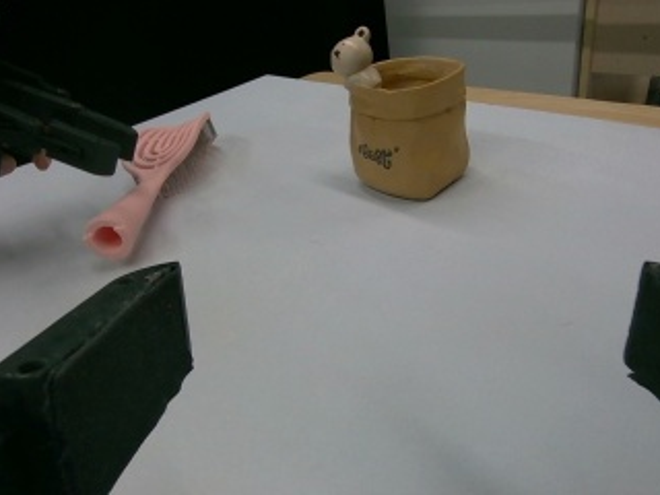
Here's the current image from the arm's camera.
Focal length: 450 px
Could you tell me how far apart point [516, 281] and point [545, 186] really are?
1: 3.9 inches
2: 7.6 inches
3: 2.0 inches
1
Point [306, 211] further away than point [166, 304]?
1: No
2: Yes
2
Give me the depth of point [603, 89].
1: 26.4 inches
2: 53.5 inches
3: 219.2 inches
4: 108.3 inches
2
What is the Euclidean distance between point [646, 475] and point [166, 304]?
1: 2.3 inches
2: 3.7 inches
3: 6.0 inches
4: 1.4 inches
3
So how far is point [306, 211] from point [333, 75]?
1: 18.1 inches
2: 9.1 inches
1
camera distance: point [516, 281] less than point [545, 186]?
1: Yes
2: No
1
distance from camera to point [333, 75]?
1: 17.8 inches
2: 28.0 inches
2
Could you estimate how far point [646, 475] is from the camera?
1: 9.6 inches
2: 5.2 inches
2
